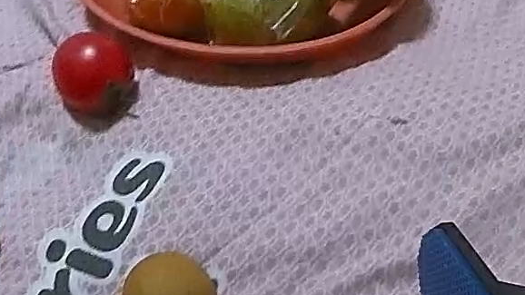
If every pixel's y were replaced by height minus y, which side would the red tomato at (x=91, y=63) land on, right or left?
Left
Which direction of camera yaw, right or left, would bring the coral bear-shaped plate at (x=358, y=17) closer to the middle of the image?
Right
